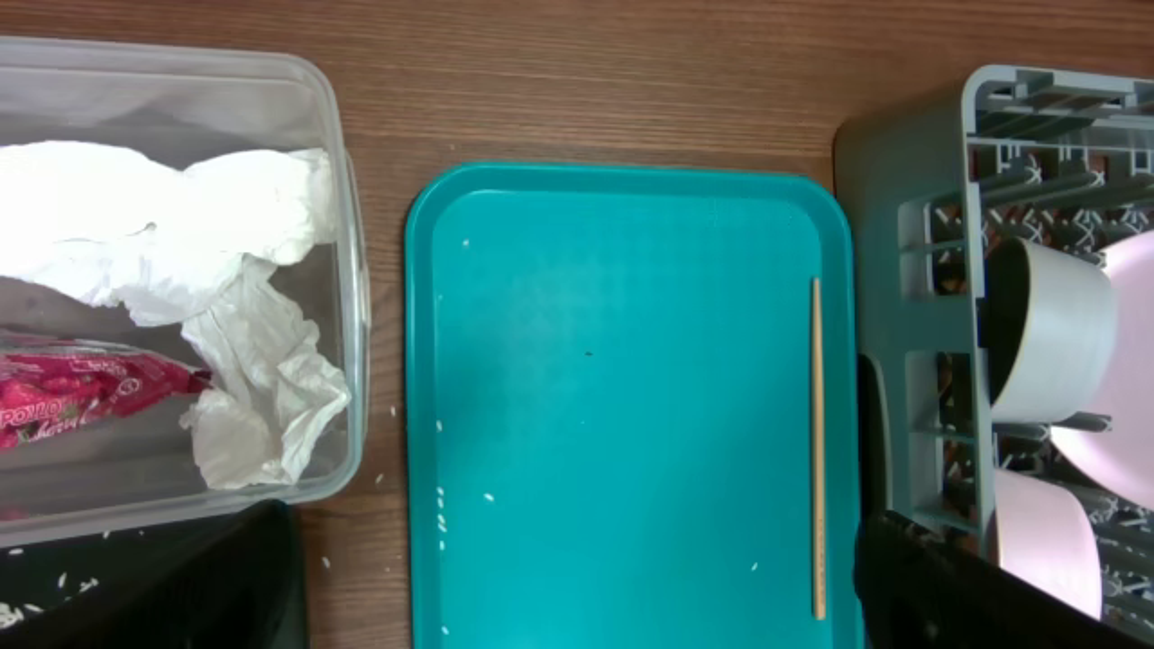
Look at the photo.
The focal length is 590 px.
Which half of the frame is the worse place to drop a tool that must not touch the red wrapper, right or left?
left

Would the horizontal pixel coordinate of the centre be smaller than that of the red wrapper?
no

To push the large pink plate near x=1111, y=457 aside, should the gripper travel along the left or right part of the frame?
right

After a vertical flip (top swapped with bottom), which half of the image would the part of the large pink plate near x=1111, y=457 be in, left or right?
right

